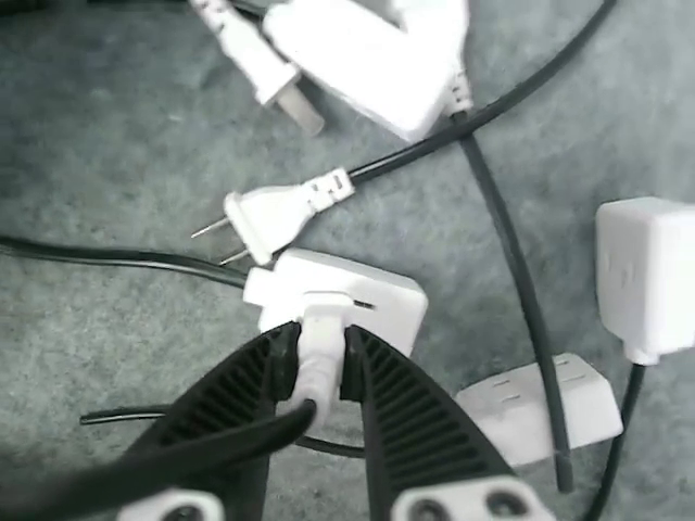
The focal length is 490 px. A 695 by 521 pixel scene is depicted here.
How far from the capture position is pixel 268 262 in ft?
0.548

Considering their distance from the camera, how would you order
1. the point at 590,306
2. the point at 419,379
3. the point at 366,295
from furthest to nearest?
the point at 590,306 > the point at 366,295 > the point at 419,379

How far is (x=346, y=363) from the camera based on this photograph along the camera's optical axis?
12.6 centimetres

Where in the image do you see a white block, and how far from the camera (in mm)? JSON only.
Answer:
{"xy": [647, 271], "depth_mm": 154}

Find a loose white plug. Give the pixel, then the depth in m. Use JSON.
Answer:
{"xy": [272, 216], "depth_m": 0.158}

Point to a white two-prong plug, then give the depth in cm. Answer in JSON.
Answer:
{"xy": [320, 322], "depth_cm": 13.4}

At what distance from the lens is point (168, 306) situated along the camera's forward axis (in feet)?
0.564

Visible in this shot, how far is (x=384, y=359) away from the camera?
0.393ft

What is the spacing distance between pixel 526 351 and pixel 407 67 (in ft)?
0.364

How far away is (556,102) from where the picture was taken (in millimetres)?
165

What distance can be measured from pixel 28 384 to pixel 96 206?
0.070m

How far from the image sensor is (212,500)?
2.82 inches

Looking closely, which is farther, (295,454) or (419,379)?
(295,454)

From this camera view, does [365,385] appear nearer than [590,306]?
Yes

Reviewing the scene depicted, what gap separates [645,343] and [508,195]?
0.215ft

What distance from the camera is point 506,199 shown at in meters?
0.171

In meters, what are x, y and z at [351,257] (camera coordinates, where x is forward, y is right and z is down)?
(0.172, -0.002, -0.001)

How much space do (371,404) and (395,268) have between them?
0.248ft

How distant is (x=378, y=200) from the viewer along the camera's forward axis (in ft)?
0.553

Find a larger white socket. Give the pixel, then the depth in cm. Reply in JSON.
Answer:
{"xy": [374, 49], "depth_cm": 13.2}

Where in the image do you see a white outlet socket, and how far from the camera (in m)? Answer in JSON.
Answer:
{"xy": [357, 300], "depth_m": 0.159}

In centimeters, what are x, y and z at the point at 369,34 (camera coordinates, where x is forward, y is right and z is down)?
(13.1, 0.3, -6.1)
